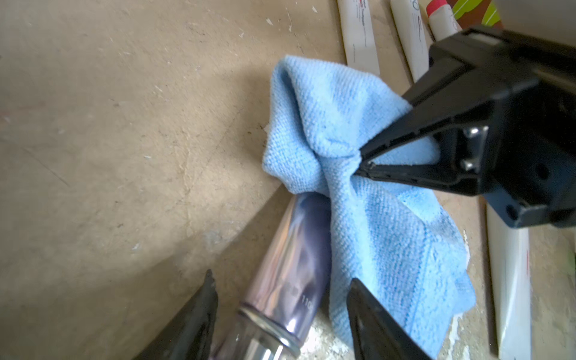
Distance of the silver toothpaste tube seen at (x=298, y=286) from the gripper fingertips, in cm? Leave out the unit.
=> 0.7
